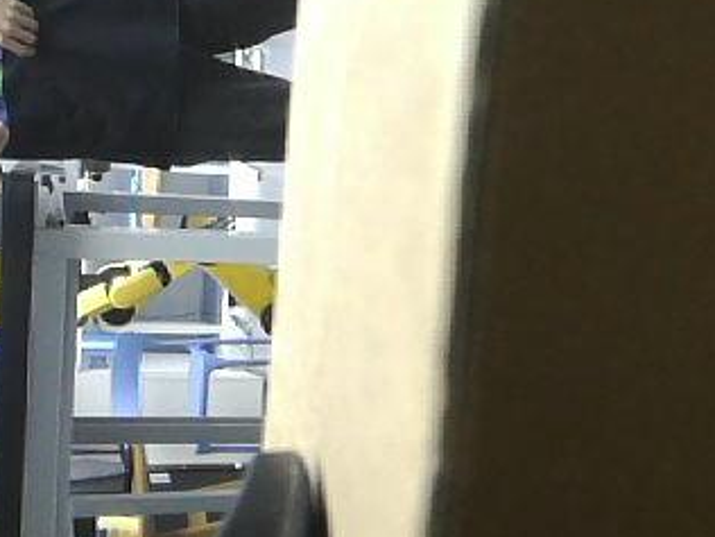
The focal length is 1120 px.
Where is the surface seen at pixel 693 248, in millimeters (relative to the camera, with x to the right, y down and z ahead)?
(25, -2, 84)

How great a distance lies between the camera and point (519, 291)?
83mm

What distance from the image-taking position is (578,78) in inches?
3.15

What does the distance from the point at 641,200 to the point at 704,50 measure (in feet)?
0.04

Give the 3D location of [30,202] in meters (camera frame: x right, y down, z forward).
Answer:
(-0.570, -0.115, 1.931)

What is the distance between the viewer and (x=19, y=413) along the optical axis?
78.79 inches

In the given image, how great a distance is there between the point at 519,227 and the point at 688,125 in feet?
0.05

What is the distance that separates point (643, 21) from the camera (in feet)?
0.26

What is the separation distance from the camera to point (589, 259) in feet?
0.27

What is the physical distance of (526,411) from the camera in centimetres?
8.5

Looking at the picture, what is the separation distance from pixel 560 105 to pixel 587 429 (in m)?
0.03

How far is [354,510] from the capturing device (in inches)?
3.89

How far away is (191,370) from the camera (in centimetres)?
412.5

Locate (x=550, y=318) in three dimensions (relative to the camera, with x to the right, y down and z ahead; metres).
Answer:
(0.014, 0.004, 0.084)

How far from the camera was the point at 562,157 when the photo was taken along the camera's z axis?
0.267 feet
